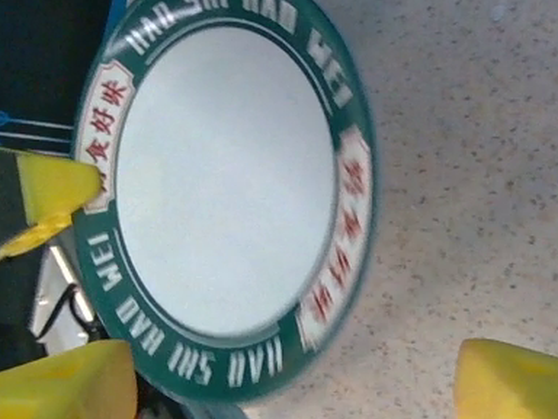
Q1. I'd like the distance from the camera to the green-rimmed plate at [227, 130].
A1. 242 mm

Q2. From the jaws, how far left or right is the green-rimmed plate?
A2. left by 27 mm

